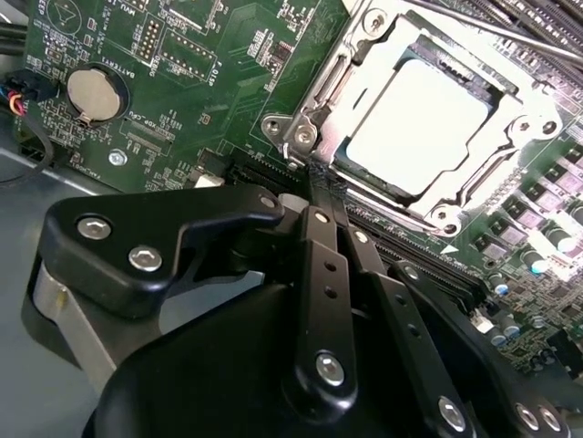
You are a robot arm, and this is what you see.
Q1. How far off is pixel <260, 63> from whoever took this picture?
A1. 13.4 centimetres

Q2. Say how far pixel <234, 172> is from pixel <516, 21>.
A2. 11.3 centimetres

Q3. So how far away from us is pixel <154, 218> in this picture?
A3. 8.3 centimetres

Q4. Distance of pixel <154, 218> relative to pixel <215, 156>?
A4. 6.0 centimetres

